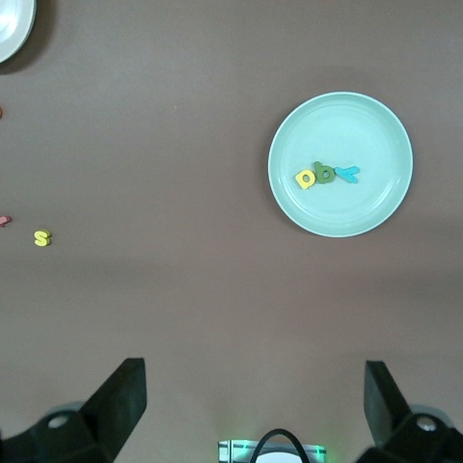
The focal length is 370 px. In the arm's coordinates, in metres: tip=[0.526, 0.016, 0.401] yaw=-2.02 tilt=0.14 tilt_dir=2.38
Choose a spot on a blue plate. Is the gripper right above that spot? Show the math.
Blue plate: at (341, 129)
Where the gripper would land: (283, 209)
Error right in the picture ≈ 0.081 m
Error up in the picture ≈ 0.110 m
Picture right, in the arm's axes = (cos(yaw), sin(yaw)) = (cos(-2.02), sin(-2.02)) = (-0.434, -0.901)
Picture up, in the arm's axes = (-sin(yaw), cos(yaw)) = (0.901, -0.434)
Move = error right × picture right + error up × picture up = 0.081 × (-0.434, -0.901) + 0.110 × (0.901, -0.434) = (0.064, -0.121) m
Target = tip + move = (0.526, 0.016) + (0.064, -0.121) = (0.590, -0.105) m
Length of the move = √(0.064² + (-0.121)²) = 0.137 m
Lined up (within 0.02 m)? 0.137 ≥ 0.02, so no
